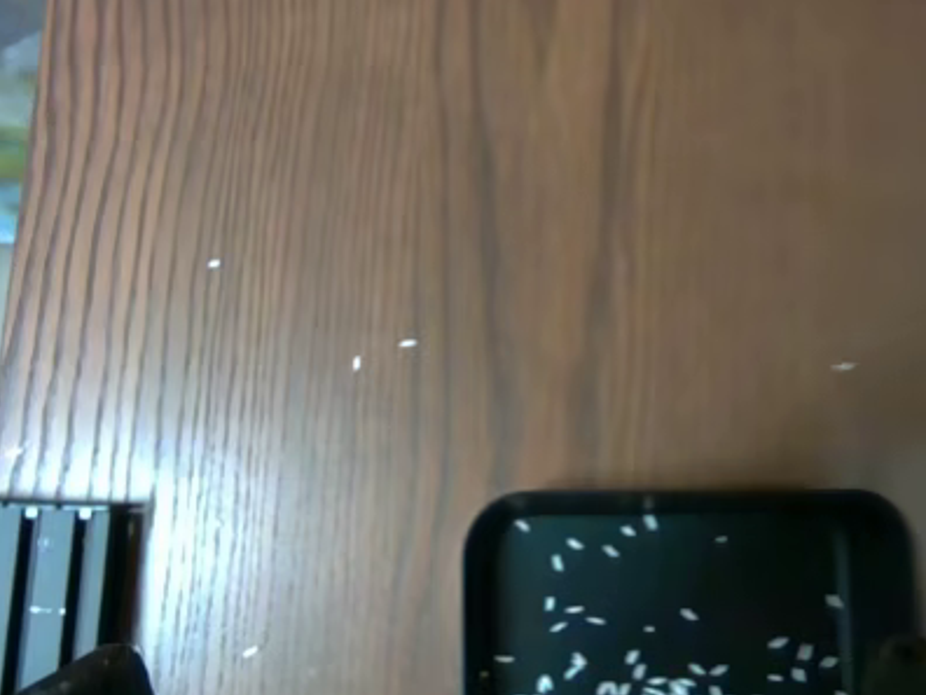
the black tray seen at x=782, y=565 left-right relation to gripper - right
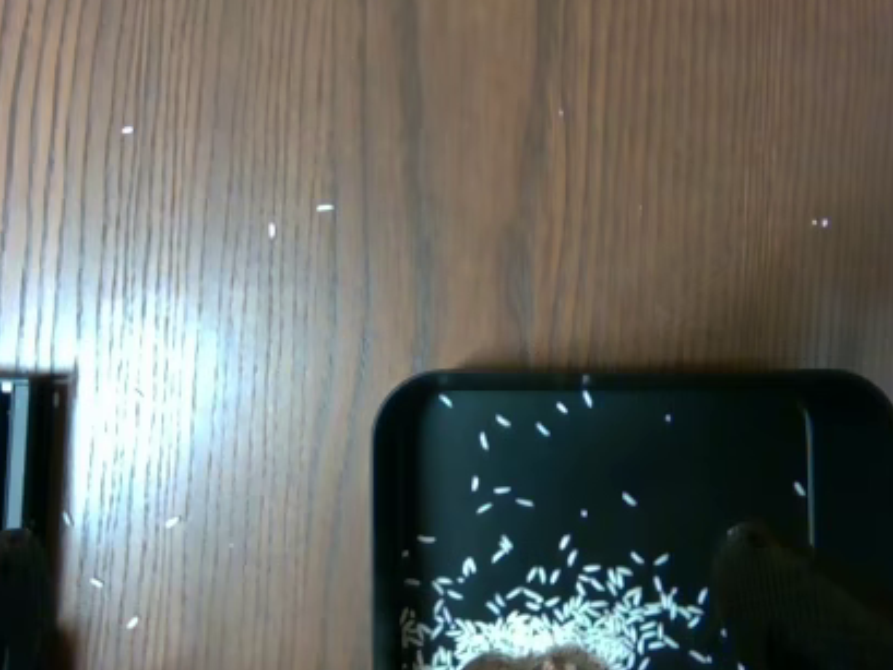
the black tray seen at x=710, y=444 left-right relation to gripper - right
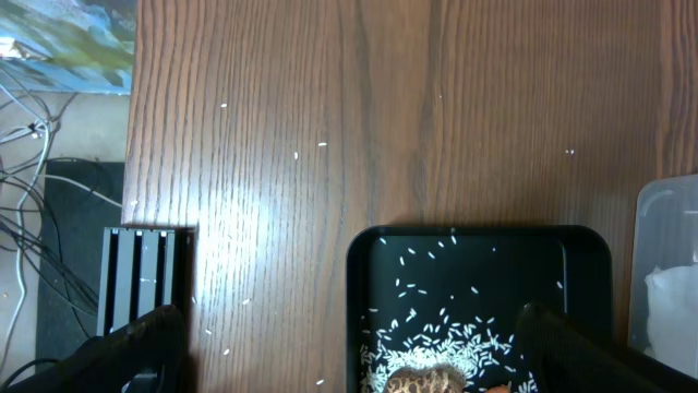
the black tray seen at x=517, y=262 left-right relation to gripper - right
